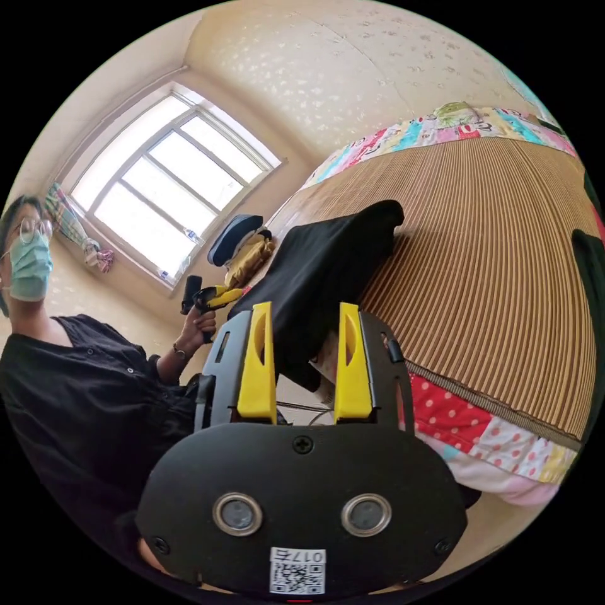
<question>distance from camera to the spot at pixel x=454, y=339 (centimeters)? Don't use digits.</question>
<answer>sixteen centimetres</answer>
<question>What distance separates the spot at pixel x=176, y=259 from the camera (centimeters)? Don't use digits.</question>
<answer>one hundred fifty-five centimetres</answer>
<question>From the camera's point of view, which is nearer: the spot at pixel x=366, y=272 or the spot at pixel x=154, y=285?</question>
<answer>the spot at pixel x=366, y=272</answer>
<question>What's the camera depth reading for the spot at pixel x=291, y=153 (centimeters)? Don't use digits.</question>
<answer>one hundred sixty centimetres</answer>
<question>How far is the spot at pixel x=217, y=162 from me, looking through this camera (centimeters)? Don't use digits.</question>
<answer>one hundred forty-six centimetres</answer>
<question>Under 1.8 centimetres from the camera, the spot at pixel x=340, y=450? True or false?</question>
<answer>false</answer>
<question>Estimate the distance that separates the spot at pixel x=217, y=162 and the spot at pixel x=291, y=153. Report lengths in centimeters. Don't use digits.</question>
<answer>eighty-six centimetres</answer>
